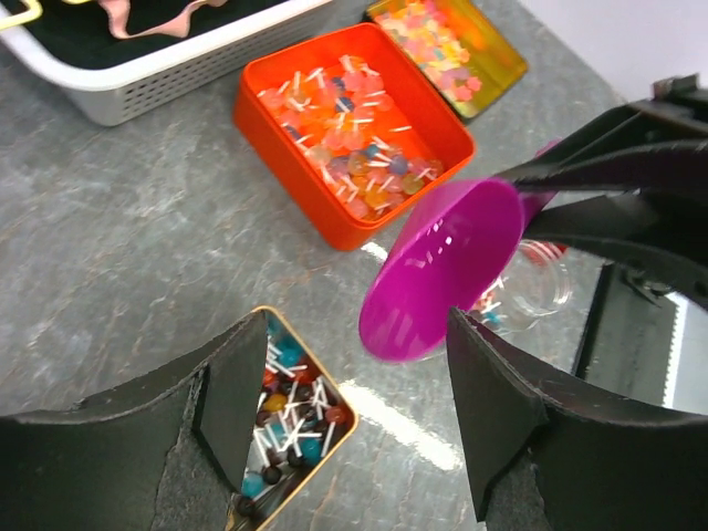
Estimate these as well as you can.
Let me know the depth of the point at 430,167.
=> ~49 centimetres.
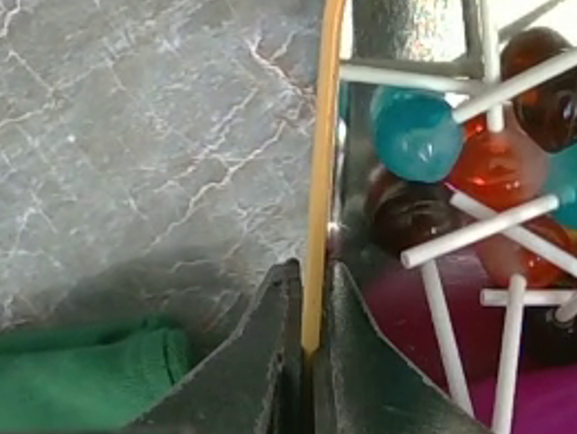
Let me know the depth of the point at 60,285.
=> ~22 centimetres.
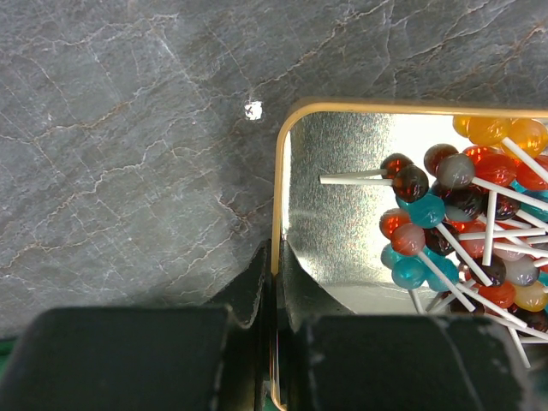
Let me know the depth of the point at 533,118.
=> ~12 centimetres.
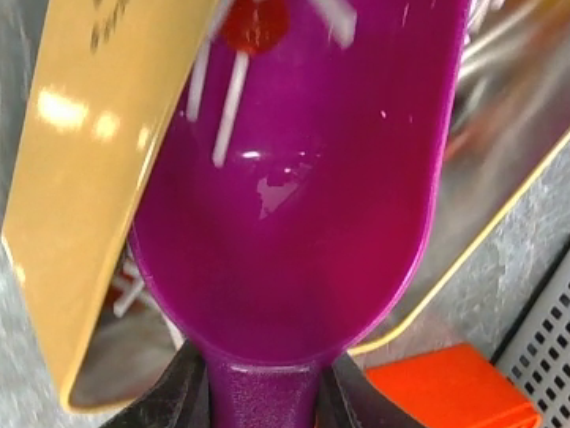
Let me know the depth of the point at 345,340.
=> ~11 centimetres.
